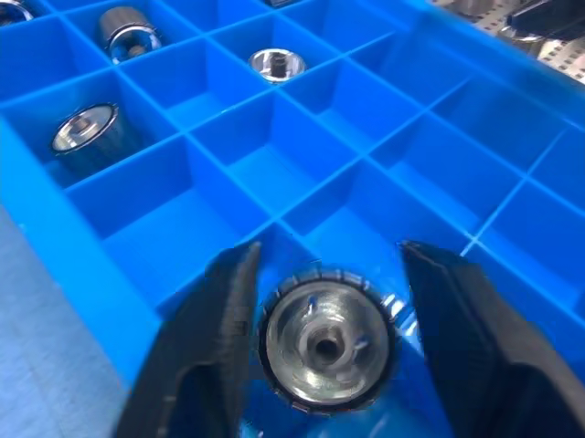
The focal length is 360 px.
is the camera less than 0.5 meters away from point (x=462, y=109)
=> yes
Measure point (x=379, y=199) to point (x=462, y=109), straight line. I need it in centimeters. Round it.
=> Just about 10 centimeters.
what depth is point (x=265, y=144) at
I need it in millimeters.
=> The depth is 195 millimeters.
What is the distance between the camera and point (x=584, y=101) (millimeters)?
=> 171 millimeters.
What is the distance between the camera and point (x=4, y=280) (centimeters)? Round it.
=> 14 centimeters.
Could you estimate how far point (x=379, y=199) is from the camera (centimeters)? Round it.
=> Estimated at 16 centimeters.
